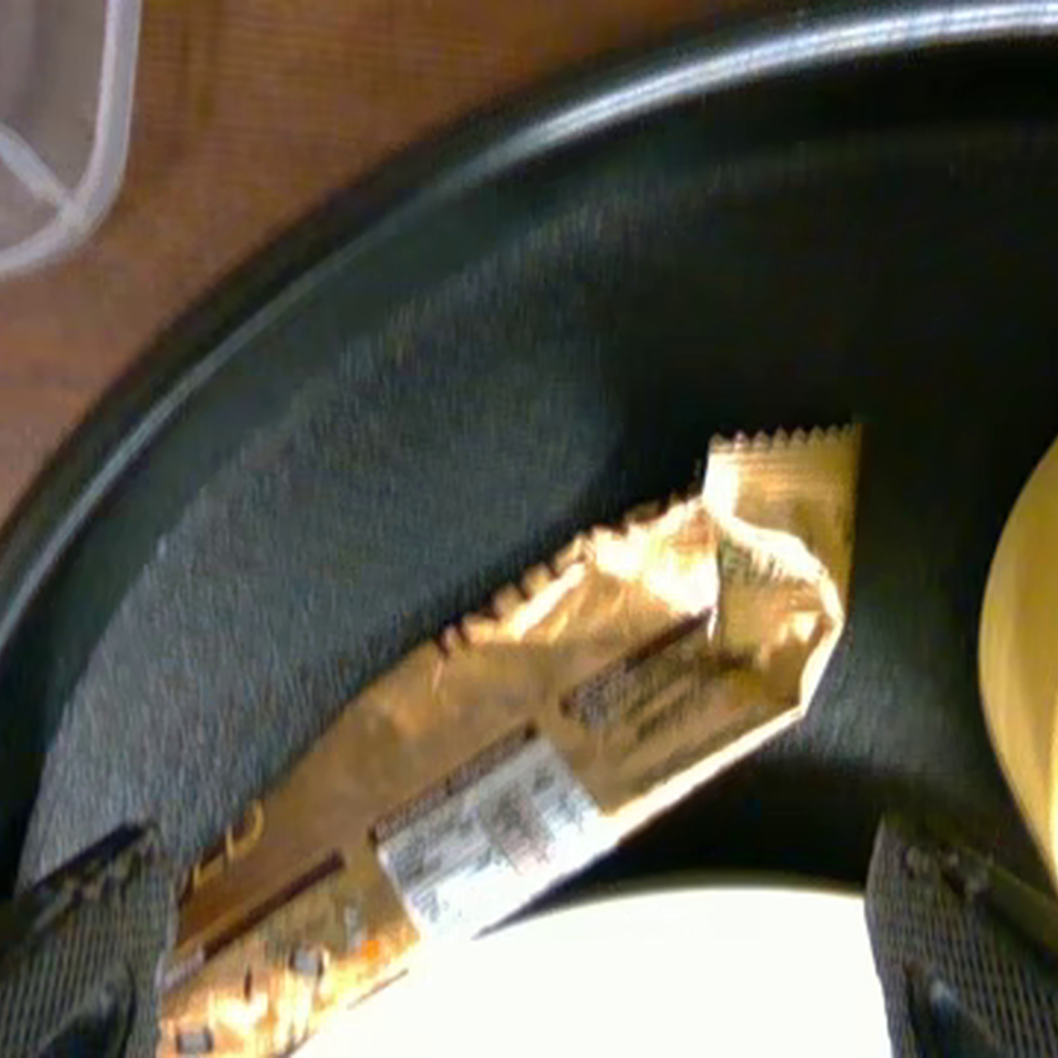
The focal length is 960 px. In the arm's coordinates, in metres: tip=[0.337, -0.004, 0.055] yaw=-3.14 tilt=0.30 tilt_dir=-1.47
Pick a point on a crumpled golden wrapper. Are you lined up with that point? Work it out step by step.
Crumpled golden wrapper: at (556, 721)
Spot straight below the gripper: (531, 703)
Error right in the picture ≈ 0.003 m
Error up in the picture ≈ -0.002 m
Picture right, in the arm's axes = (cos(yaw), sin(yaw)) = (cos(-3.14), sin(-3.14)) = (-1.000, -0.002)
Picture up, in the arm's axes = (-sin(yaw), cos(yaw)) = (0.002, -1.000)
Move = error right × picture right + error up × picture up = 0.003 × (-1.000, -0.002) + (-0.002) × (0.002, -1.000) = (-0.003, 0.002) m
Goal = tip + move = (0.337, -0.004) + (-0.003, 0.002) = (0.334, -0.002) m
Distance to move = √((-0.003)² + 0.002²) = 0.004 m
Lined up (within 0.02 m)? 0.004 < 0.02, so yes
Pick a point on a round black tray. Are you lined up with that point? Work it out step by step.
Round black tray: at (324, 354)
Spot straight below the gripper: (531, 703)
Error right in the picture ≈ -0.033 m
Error up in the picture ≈ 0.052 m
Picture right, in the arm's axes = (cos(yaw), sin(yaw)) = (cos(-3.14), sin(-3.14)) = (-1.000, -0.002)
Picture up, in the arm's axes = (-sin(yaw), cos(yaw)) = (0.002, -1.000)
Move = error right × picture right + error up × picture up = -0.033 × (-1.000, -0.002) + 0.052 × (0.002, -1.000) = (0.033, -0.052) m
Goal = tip + move = (0.337, -0.004) + (0.033, -0.052) = (0.370, -0.056) m
Distance to move = √(0.033² + (-0.052)²) = 0.062 m
Lined up (within 0.02 m)? 0.062 ≥ 0.02, so no
